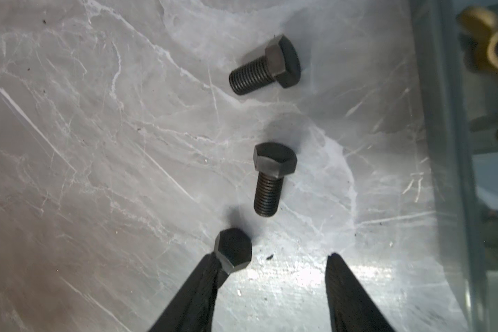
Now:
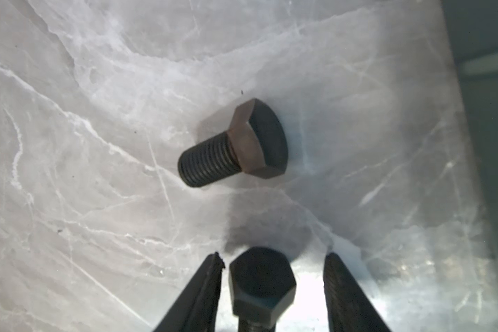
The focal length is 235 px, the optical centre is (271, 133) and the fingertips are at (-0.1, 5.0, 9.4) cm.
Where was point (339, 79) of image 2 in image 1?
[339, 29]
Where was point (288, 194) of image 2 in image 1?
[298, 107]
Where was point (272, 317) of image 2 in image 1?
[279, 170]
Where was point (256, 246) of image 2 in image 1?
[273, 142]
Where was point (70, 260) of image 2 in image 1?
[143, 151]
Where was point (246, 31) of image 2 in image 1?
out of view
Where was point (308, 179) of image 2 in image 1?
[312, 97]
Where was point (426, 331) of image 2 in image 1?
[382, 207]
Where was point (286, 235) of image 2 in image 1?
[294, 136]
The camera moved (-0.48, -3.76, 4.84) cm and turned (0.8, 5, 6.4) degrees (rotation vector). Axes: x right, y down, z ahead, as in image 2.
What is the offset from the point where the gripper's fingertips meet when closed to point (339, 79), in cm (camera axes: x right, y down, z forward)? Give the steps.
Same point in image 1: (339, 29)
Lens distortion: small, but non-square pixels can throw off triangulation
Depth ~ 8.7 cm
Right of the camera = (x - centre x) * depth / focal length = (339 - 271) * 8.7 / 235 = 2.5 cm
Down from the camera = (y - centre y) * depth / focal length = (79 - 133) * 8.7 / 235 = -2.0 cm
Offset = (right, down, depth) - fingertips = (2.5, -2.0, 8.7) - (-0.1, 5.0, 9.4) = (2.6, -7.0, -0.7) cm
Is that point where the fingertips would close? no
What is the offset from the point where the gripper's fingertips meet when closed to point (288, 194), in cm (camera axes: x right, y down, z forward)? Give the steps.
Same point in image 1: (298, 107)
Lens distortion: small
With the camera's turn undone = (298, 107) rotated by (-0.8, -5, -6.4) degrees = (275, 109)
Disparity in y = 109 - 194 = -85 px
Pixels from centre = 109 - 133 = -24 px
Depth = (focal length * move down - pixels from centre * move ahead) / disparity = (235 * (-3.76) - (-24) * 4.84) / (-85) = (-883.6 - (-116.16)) / (-85) = -767.44 / (-85) = 9.0 cm
Right of the camera ~ 0.6 cm
Down from the camera ~ 2.2 cm
Offset = (right, down, depth) - fingertips = (0.6, 2.2, 9.0) - (-0.1, 5.0, 9.4) = (0.7, -2.8, -0.4) cm
Is that point where the fingertips would close? no
